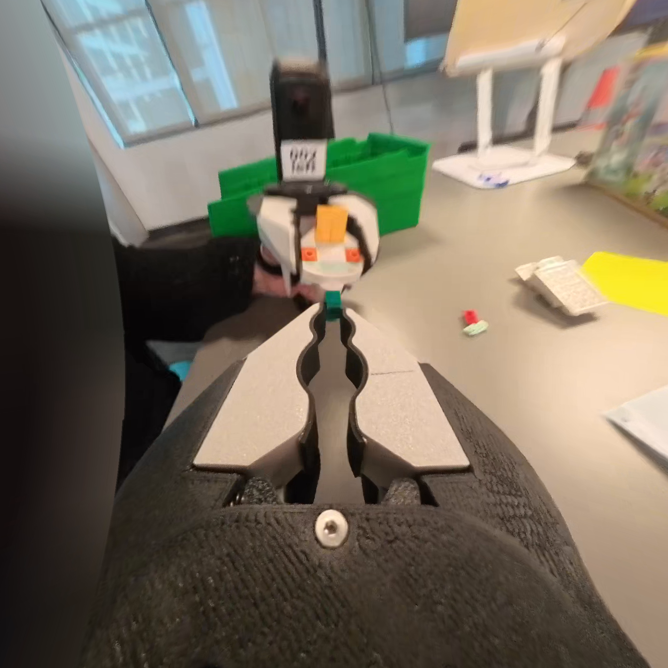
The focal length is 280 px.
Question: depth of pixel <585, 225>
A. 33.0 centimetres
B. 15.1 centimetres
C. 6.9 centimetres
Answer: A. 33.0 centimetres

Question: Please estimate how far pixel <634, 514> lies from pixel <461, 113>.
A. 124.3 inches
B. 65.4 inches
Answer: A. 124.3 inches

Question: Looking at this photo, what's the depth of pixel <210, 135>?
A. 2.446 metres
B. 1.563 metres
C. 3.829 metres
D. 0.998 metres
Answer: A. 2.446 metres

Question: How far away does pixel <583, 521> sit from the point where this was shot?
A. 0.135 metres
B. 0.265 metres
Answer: A. 0.135 metres

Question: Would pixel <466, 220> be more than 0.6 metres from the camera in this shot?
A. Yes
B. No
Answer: B. No

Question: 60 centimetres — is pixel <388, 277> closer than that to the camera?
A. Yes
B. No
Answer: A. Yes

